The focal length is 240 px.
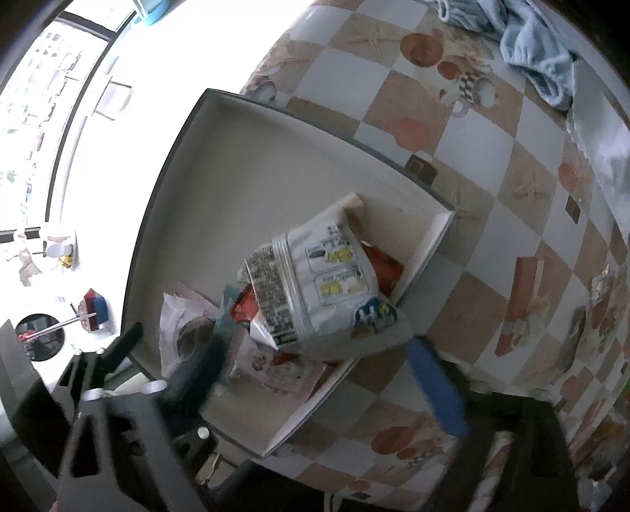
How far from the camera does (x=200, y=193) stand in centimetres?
17.6

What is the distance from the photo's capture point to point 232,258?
17.7 cm

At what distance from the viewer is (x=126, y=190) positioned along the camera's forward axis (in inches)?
8.00

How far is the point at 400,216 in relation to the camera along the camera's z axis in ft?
0.499

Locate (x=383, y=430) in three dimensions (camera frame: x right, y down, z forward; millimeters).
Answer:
(65, 148, 178)

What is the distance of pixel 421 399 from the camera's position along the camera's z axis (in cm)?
16.7

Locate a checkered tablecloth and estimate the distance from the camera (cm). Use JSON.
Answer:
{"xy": [492, 166], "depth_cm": 13.1}

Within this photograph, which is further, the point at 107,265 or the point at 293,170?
the point at 107,265

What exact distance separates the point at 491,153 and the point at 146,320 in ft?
1.149

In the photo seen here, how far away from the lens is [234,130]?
0.537 ft

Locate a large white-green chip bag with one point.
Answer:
(315, 276)

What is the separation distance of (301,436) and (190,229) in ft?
0.714

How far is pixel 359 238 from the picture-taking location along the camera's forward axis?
160 mm

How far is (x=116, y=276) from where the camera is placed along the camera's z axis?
224 millimetres

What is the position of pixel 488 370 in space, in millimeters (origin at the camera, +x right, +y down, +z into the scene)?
(149, 87, 151)

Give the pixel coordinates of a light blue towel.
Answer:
[532,47]

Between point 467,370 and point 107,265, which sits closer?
point 467,370

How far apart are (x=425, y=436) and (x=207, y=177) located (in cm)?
30.3

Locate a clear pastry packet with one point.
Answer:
[181,327]

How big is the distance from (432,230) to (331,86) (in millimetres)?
131
